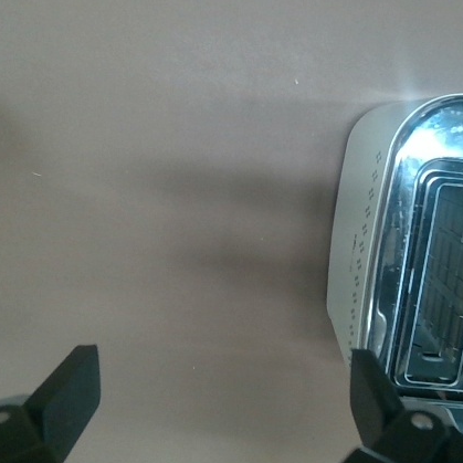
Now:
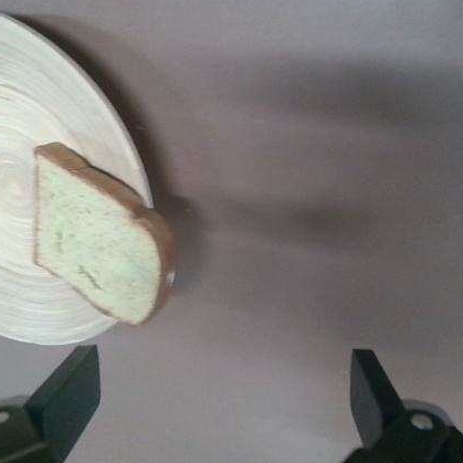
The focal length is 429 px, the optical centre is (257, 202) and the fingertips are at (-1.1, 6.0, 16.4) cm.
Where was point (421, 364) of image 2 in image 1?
[248, 357]
